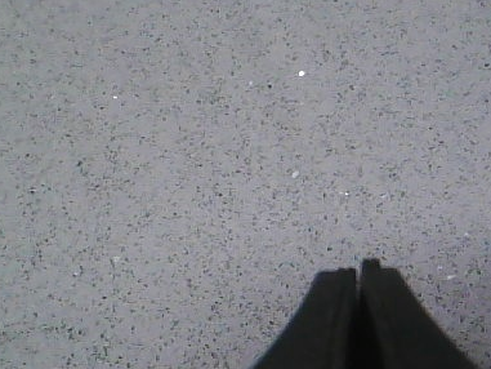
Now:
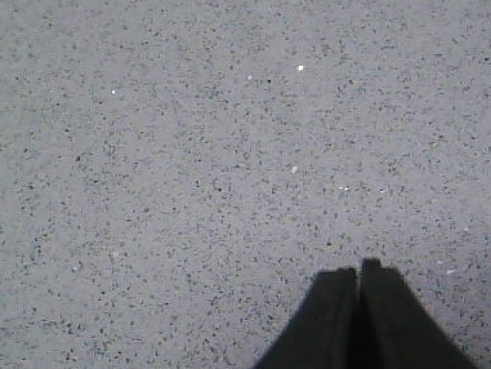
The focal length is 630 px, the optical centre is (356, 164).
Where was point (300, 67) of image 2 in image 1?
[301, 73]
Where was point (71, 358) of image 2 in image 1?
[72, 363]
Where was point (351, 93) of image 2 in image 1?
[351, 99]
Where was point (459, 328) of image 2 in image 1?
[459, 333]
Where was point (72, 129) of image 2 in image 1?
[73, 134]
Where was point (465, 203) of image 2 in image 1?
[466, 208]
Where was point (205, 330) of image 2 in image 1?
[206, 336]
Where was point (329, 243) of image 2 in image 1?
[329, 248]
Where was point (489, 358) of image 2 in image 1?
[489, 363]
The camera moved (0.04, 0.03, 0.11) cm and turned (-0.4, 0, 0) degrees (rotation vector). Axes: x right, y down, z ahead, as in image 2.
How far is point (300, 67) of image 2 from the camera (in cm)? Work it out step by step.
Same point in image 1: (301, 73)
Lens distortion: small
Corrected for the turn = (301, 73) rotated by (0.4, 0, 0) degrees = (301, 69)
Parallax in y = 69 - 67 = 2 px, too small to triangulate
Estimated depth ~ 42.6 cm
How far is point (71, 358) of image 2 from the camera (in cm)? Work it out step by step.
Same point in image 1: (72, 363)
Lens distortion: small
Corrected for the turn = (72, 363) rotated by (0.4, 0, 0) degrees = (73, 358)
Parallax in x = 73 - 71 = 2 px, too small to triangulate
Estimated depth ~ 36.7 cm
